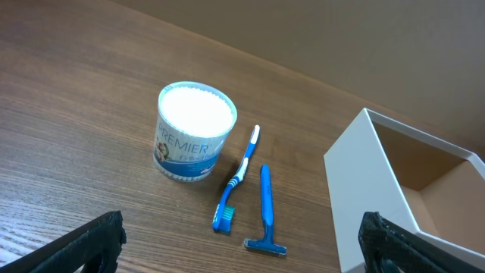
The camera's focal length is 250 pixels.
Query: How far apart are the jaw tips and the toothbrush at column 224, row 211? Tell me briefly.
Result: It's 6.5 inches.
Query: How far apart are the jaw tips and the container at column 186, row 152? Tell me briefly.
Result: It's 6.1 inches.
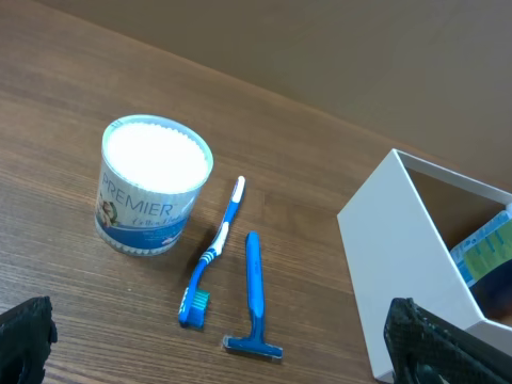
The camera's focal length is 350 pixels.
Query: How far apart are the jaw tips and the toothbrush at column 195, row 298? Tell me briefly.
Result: It's 6.5 inches.
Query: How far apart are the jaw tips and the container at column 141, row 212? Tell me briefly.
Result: It's 6.1 inches.
